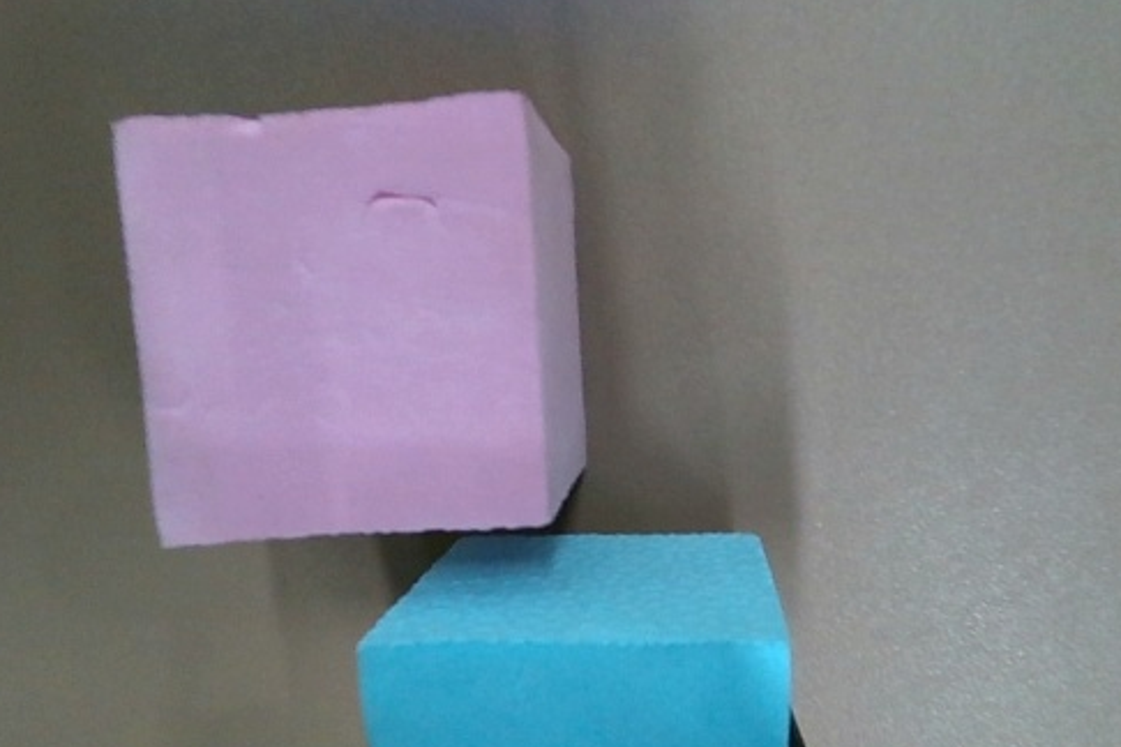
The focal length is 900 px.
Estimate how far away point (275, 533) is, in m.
0.131
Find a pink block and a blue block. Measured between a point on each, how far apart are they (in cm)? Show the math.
Pink block: pixel (342, 342), depth ≈ 12.8 cm
Blue block: pixel (573, 734), depth ≈ 11.6 cm
Offset in the image plane ≈ 6.2 cm
Depth offset = 12.8 - 11.6 = 1.2 cm
Total distance = √(offset in the image plane² + depth offset²) = √(6.2² + 1.2²) = 6.3 cm
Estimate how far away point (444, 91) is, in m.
0.182
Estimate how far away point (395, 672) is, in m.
0.115
